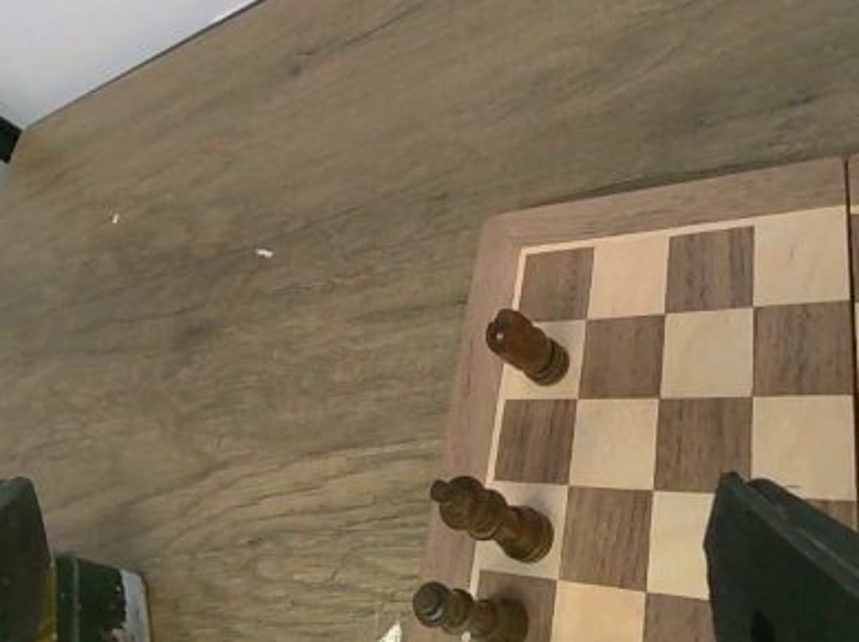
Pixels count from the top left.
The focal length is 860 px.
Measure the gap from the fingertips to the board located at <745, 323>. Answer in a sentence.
Distance is 8.8in.
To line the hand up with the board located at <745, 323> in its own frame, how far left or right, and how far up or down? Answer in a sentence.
It's 4.8in right and 3.1in down.
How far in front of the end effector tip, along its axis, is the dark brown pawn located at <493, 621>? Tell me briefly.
Roughly 4.7in ahead of the tips.
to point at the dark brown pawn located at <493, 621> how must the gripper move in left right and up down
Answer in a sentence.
I'd say 1.5in right and 6.1in down.
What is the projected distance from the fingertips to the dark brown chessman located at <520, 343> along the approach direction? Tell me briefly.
7.1in from the fingertips.
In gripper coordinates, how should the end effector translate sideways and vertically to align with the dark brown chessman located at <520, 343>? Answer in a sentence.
Shift 2.0in right and 3.6in down.
